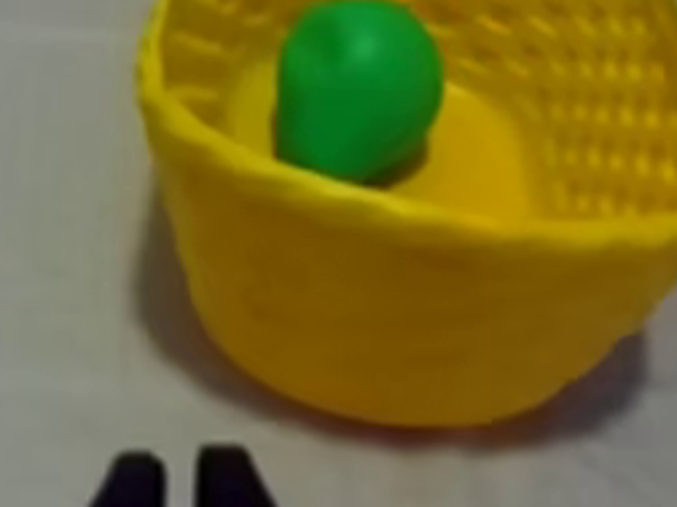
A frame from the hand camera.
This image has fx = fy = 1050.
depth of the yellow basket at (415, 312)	27 centimeters
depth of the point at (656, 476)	33 centimeters
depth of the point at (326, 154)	36 centimeters
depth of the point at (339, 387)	30 centimeters
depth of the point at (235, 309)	29 centimeters
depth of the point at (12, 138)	38 centimeters
